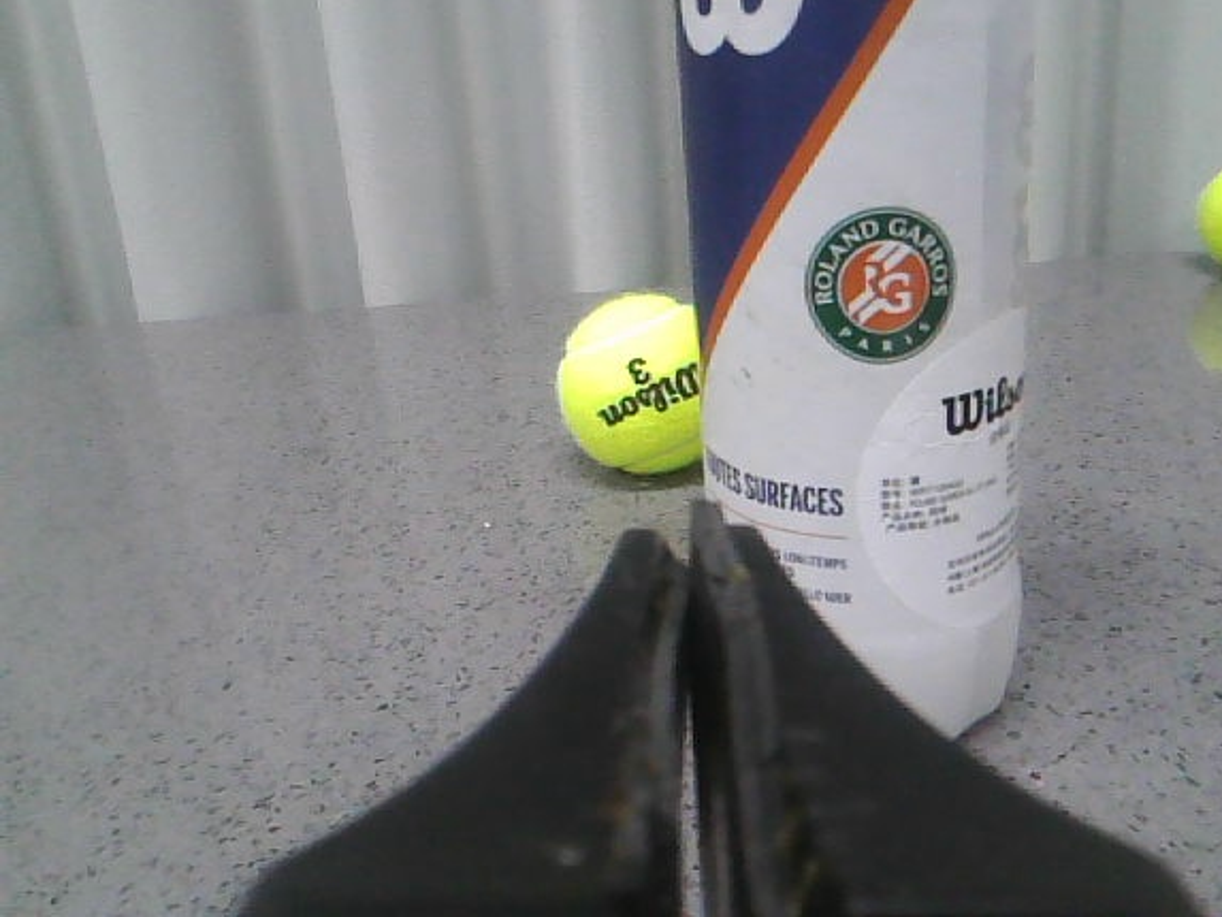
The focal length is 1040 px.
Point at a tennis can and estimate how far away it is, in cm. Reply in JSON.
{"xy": [856, 33], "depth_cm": 18.2}
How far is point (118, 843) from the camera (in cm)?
23.5
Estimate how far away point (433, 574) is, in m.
0.339
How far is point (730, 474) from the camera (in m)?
0.227
